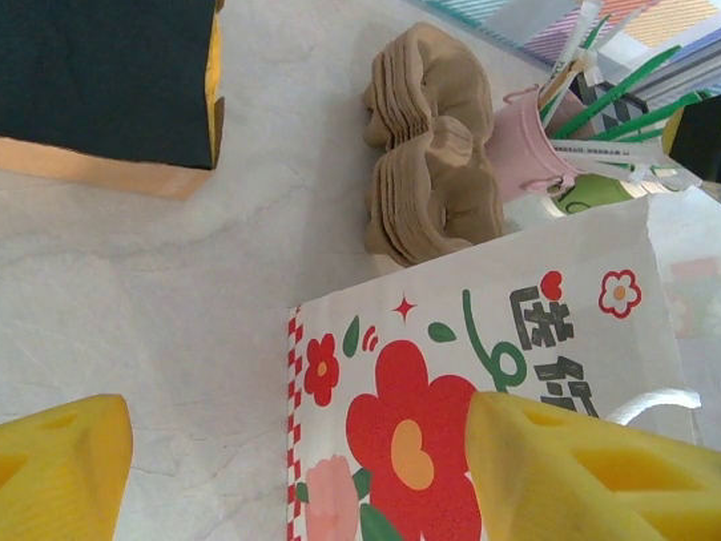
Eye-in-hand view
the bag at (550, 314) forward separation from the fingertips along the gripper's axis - 10.3 cm.
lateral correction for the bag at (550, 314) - Right.
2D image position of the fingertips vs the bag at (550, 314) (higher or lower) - Lower.
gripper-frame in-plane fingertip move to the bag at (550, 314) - 10.3 cm to the right, then 5.2 cm down.
